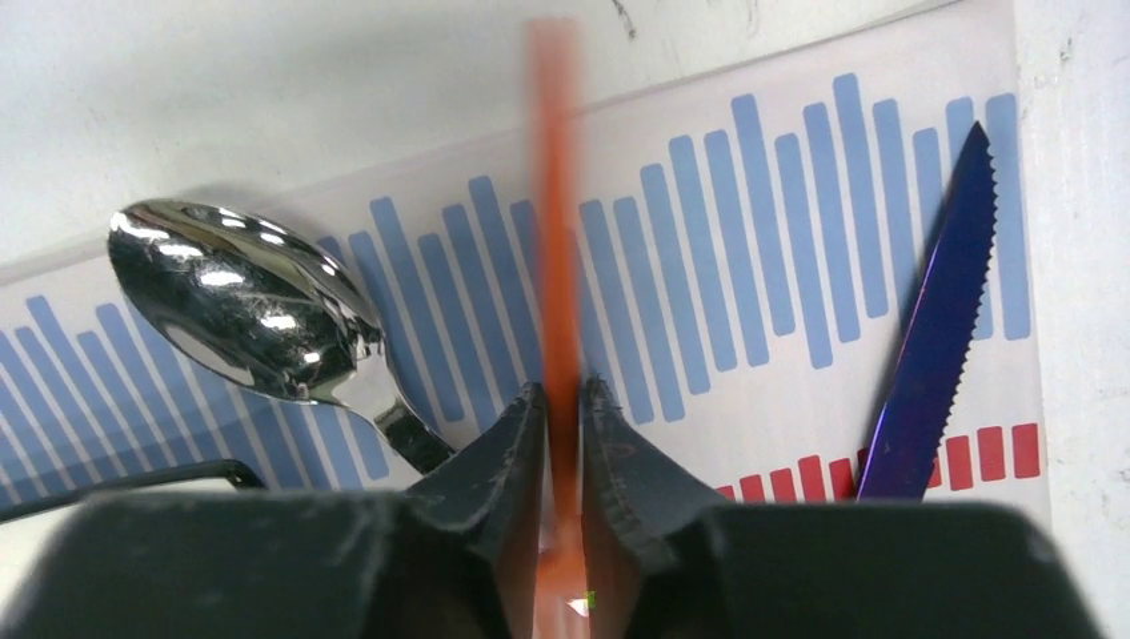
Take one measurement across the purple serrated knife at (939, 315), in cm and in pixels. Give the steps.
Actual size ≈ 1.7 cm
Opposite edges: (912, 308), (974, 326)
Apparent size = √((974 - 912)² + (326 - 308)²) = 65 px
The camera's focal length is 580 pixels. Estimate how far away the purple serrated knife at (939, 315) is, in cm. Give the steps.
Depth = focal length · actual size / apparent size = 580 · 1.7 / 65 = 15.2 cm
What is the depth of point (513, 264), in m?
0.145
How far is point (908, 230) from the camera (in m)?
0.144
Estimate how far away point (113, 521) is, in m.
0.032
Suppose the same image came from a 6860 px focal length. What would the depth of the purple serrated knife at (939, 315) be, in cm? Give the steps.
Depth = focal length · actual size / apparent size = 6860 · 1.7 / 65 = 179.4 cm
